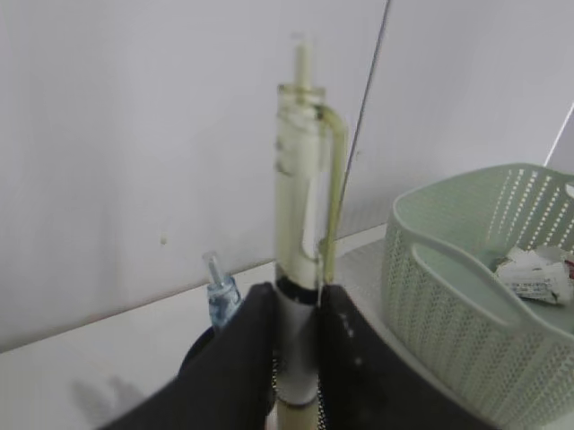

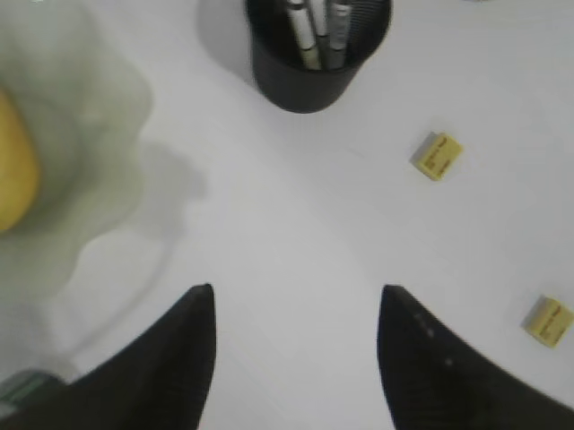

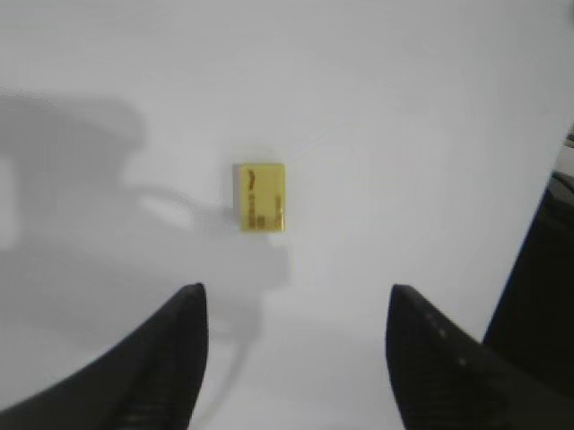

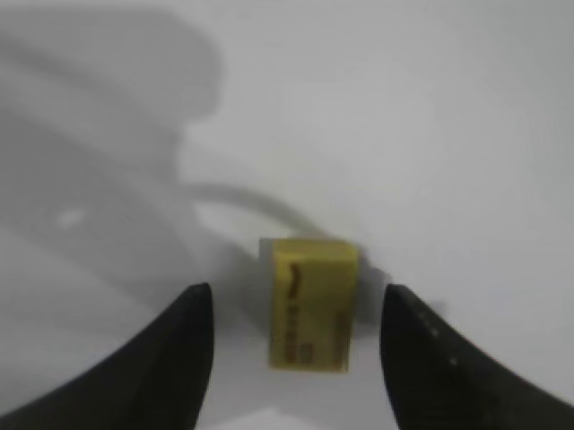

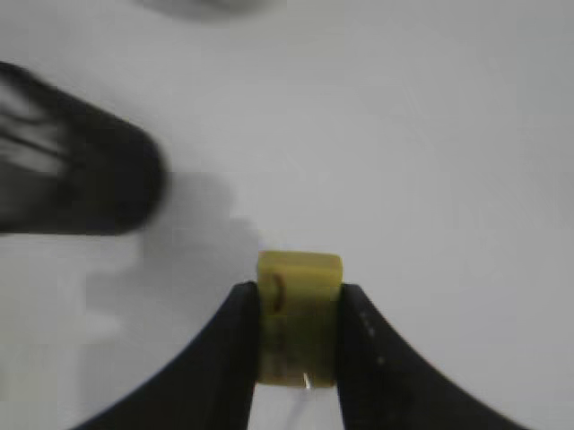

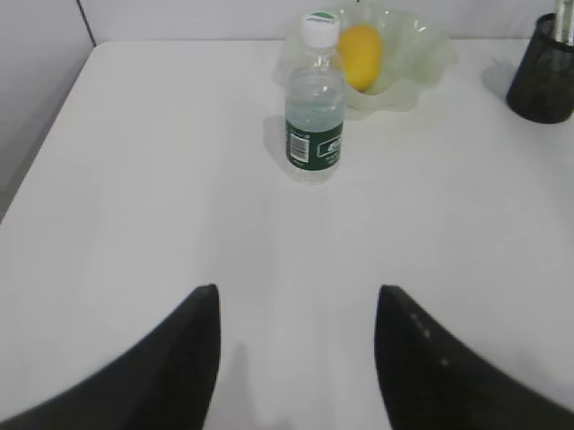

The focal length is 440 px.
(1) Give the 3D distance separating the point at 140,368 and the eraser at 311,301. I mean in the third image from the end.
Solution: I'd say 4.6 cm.
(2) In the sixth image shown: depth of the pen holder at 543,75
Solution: Looks like 50.5 cm.
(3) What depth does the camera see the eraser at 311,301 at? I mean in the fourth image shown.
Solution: 11.1 cm or so.
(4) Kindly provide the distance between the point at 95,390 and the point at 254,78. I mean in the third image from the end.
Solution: 7.4 cm
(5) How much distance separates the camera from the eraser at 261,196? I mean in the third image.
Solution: 20.6 cm.
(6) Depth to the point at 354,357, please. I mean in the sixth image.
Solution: Roughly 35.2 cm from the viewpoint.
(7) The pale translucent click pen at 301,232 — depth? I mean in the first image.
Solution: Roughly 10.3 cm from the viewpoint.
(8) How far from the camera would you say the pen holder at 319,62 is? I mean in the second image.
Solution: Its depth is about 30.5 cm.
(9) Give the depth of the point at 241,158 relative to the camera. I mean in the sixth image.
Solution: Approximately 50.3 cm.
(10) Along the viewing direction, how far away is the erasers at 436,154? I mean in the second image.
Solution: It's about 33.9 cm away.
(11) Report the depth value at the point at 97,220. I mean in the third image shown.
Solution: Roughly 21.4 cm from the viewpoint.
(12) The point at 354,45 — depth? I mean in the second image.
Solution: Roughly 29.1 cm from the viewpoint.
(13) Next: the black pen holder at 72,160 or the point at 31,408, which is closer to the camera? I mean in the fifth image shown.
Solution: Closer: the black pen holder at 72,160
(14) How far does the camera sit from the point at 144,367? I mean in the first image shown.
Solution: Around 26.1 cm.
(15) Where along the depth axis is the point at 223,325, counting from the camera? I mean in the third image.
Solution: About 22.5 cm from the camera.
